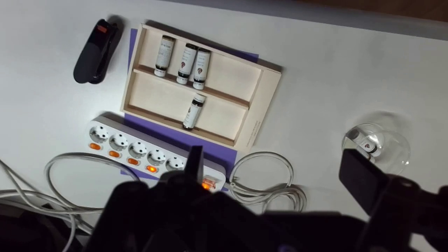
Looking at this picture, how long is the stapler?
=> Probably 12.7 cm.
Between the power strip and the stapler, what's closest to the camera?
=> The stapler, by the look of it.
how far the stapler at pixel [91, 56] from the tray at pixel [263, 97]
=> About 34.0 cm, straight-line.
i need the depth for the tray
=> About 52.0 cm.
